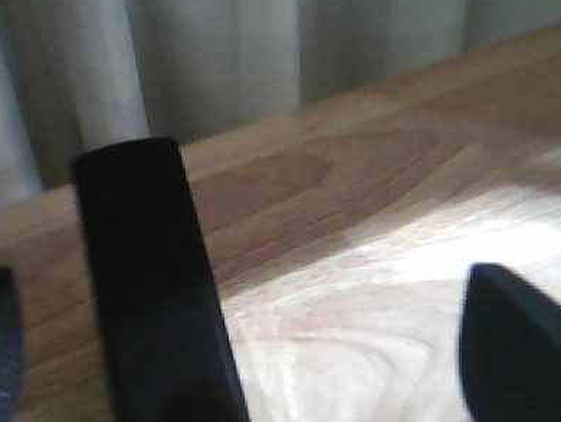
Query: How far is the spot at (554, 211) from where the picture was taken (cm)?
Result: roughly 32.7 cm
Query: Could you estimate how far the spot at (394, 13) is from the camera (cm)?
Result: roughly 47.1 cm
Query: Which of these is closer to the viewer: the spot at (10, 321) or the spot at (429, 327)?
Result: the spot at (10, 321)
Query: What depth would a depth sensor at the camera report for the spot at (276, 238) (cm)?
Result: roughly 31.9 cm
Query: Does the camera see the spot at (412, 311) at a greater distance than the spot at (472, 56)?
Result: no
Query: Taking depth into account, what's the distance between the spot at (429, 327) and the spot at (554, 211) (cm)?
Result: roughly 9.0 cm
